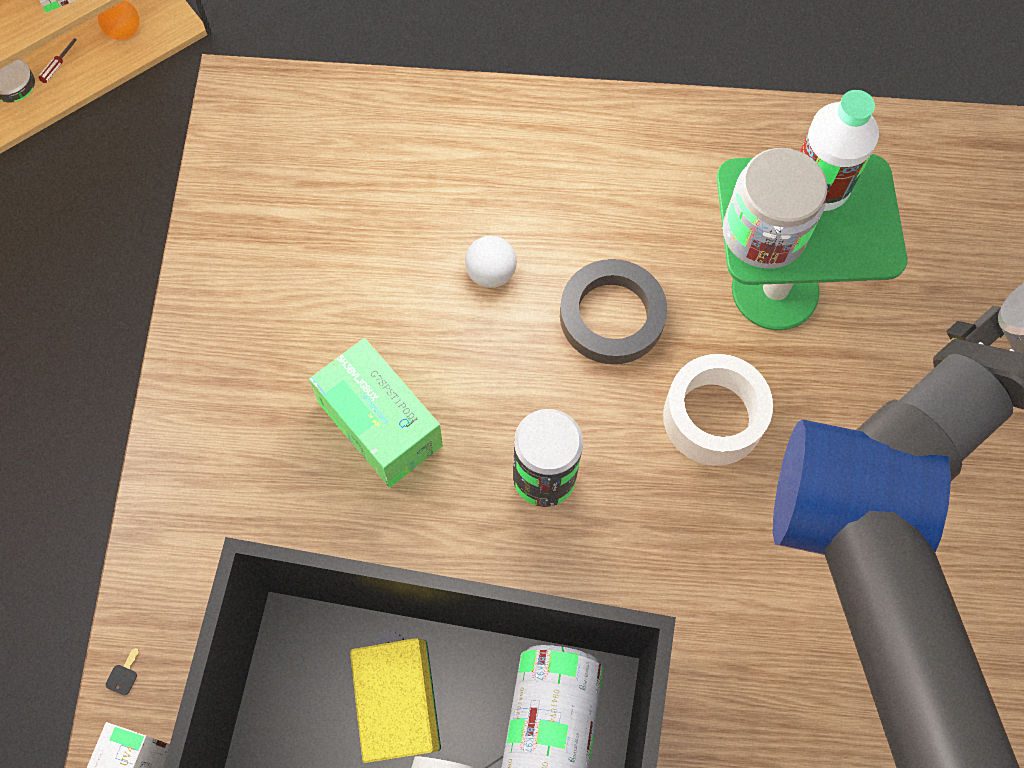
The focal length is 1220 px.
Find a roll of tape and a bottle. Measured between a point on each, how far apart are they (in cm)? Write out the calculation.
Roll of tape: pixel (625, 279), depth ~ 133.7 cm
Bottle: pixel (842, 143), depth ~ 110.2 cm
Difference in the image plane ~ 20.2 cm
Depth difference = 133.7 - 110.2 = 23.5 cm
Total distance = sqrt(difference in the image plane**2 + depth difference**2) = sqrt(20.2**2 + 23.5**2) = 31.0 cm
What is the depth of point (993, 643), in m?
1.216
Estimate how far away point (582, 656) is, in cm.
107.4
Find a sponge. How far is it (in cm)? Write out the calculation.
Pixel: (395, 700)
Edge pixels: (387, 643), (402, 756)
Size in the image = sqrt((402 - 387)**2 + (756 - 643)**2) = 114 px
Real size ~ 10.4 cm
Distance from the camera = focal length * real size / size in the image = 1220 * 10.4 / 114 = 111.3 cm
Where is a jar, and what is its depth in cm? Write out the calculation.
Pixel: (775, 208)
Edge pixels: (747, 262), (801, 153)
Size in the image = sqrt((801 - 747)**2 + (262 - 153)**2) = 122 px
Real size ~ 11.3 cm
Distance from the camera = focal length * real size / size in the image = 1220 * 11.3 / 122 = 113.0 cm
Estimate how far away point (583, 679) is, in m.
1.068
